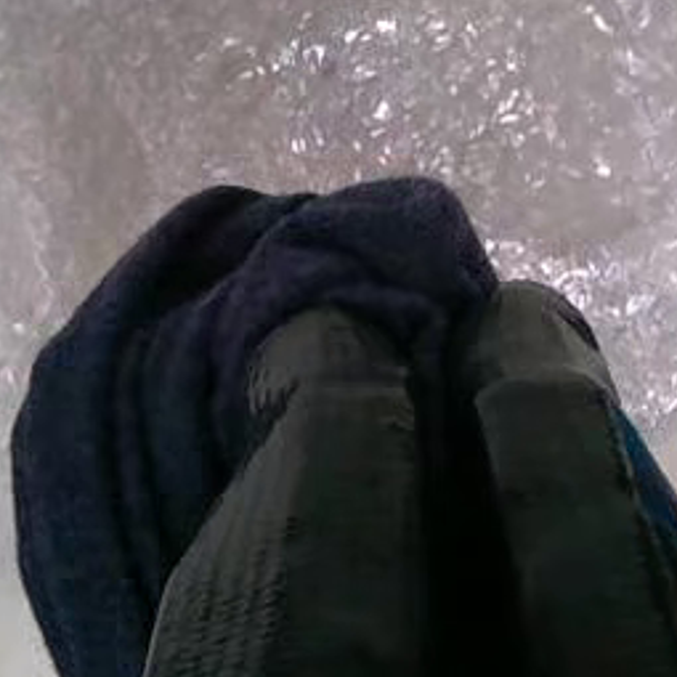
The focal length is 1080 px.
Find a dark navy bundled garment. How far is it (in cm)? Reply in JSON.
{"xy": [144, 442], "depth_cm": 10.3}
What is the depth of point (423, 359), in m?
0.088
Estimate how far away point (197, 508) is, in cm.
9.8
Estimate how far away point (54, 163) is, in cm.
29.0
